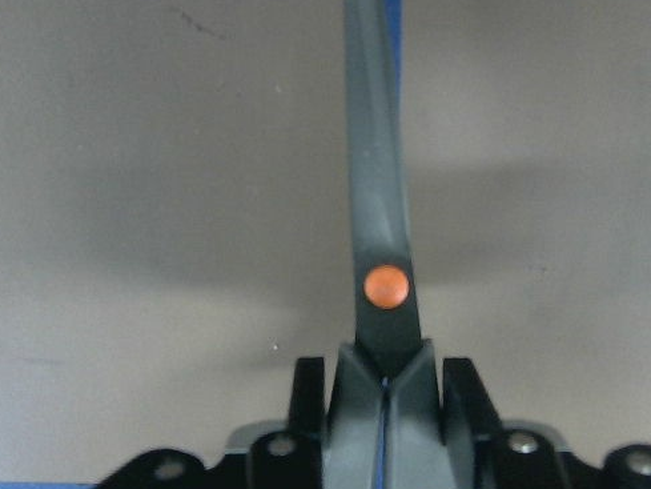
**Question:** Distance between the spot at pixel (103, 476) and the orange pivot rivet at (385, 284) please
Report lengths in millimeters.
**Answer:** About 153 mm apart.

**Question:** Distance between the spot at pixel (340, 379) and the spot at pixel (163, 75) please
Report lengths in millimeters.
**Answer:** About 101 mm apart.

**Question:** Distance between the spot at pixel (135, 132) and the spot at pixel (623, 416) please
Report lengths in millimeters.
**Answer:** About 188 mm apart.

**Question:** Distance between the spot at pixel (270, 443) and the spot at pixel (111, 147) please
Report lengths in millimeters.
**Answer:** About 111 mm apart.

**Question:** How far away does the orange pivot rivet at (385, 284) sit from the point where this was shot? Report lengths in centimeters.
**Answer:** Estimated at 14.1 cm.

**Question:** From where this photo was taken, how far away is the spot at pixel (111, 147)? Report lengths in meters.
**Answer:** The spot at pixel (111, 147) sits about 0.187 m away.

